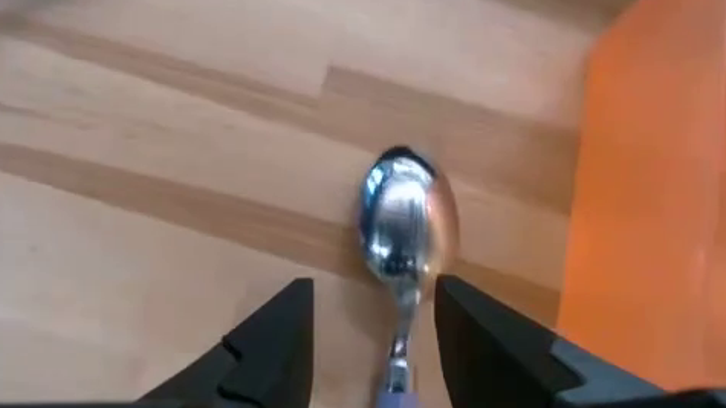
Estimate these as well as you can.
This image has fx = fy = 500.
The estimated depth of pixel x=414, y=226 from the camera is 160 mm.
The estimated depth of pixel x=561, y=54 from the camera is 193 mm.
The estimated depth of pixel x=124, y=216 from the camera is 155 mm.
